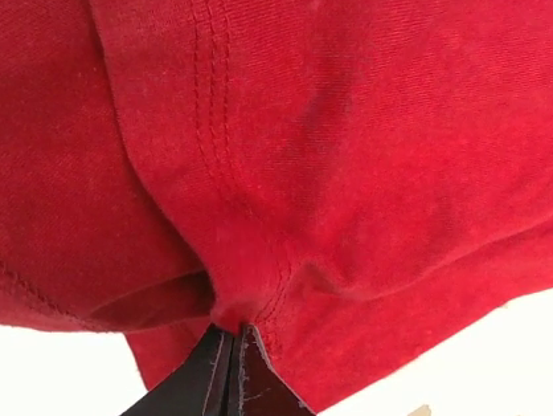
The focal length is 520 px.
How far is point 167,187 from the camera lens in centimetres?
11.7

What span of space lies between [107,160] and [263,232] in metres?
0.042

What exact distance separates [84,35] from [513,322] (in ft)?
0.754

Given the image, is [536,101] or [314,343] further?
[314,343]

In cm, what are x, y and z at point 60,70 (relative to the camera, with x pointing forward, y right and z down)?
(10.2, -4.3, -2.7)

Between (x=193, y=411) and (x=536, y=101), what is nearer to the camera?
(x=193, y=411)

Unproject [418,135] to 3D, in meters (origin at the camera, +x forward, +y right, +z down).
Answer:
(0.145, 0.039, -0.020)

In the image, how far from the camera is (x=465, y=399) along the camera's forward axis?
0.853 ft

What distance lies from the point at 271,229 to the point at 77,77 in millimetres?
58

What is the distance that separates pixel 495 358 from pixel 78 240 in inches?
8.63

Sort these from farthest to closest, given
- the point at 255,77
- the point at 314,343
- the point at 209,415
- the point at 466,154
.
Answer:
the point at 314,343 > the point at 466,154 > the point at 255,77 > the point at 209,415

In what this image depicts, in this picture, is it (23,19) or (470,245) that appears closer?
(23,19)

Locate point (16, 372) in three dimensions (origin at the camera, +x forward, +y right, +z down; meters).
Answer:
(0.162, -0.085, 0.054)

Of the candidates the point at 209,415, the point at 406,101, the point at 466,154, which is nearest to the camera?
the point at 209,415

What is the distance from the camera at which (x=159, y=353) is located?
15.4cm

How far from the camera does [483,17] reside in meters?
0.141

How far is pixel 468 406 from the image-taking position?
0.264 meters

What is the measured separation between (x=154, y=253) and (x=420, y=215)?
8.3cm

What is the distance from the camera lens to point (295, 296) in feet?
0.524

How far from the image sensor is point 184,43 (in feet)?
0.343

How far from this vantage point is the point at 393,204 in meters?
0.154

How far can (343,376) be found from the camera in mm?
200

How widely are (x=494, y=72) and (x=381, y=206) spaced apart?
4.8 centimetres
